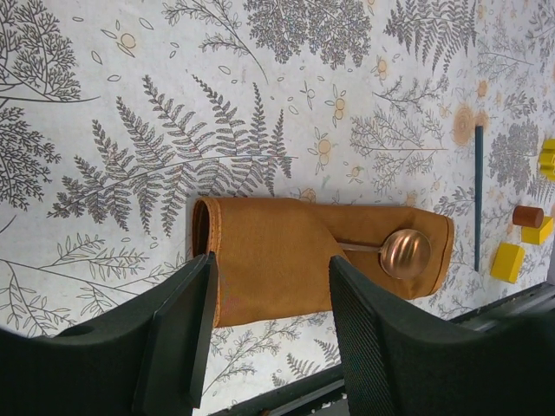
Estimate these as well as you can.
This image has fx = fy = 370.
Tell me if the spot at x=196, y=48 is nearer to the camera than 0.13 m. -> no
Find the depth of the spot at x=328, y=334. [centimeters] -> 32.9 cm
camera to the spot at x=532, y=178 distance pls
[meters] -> 0.560 m
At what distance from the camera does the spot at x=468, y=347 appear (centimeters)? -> 4.3 cm
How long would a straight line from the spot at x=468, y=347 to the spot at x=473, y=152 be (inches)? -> 17.8 in
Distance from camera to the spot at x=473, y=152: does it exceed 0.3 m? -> yes
